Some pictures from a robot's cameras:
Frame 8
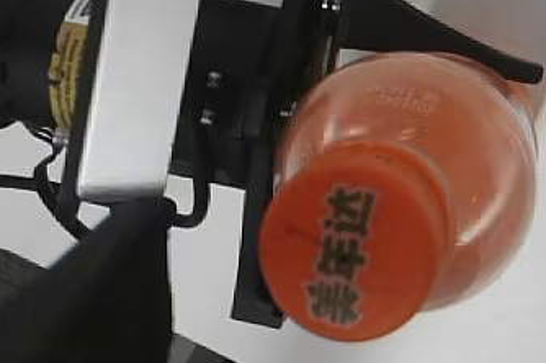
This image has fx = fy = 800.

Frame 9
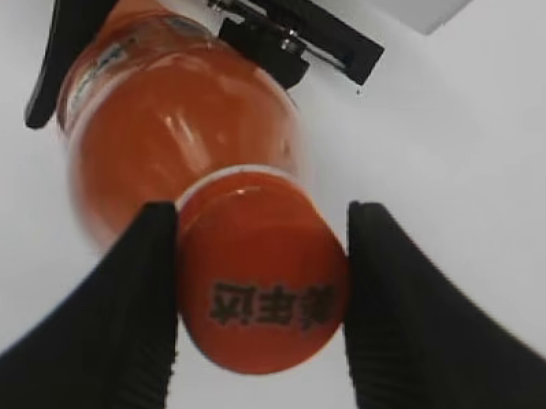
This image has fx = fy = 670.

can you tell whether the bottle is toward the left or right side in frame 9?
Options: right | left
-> left
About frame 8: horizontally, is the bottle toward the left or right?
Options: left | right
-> right
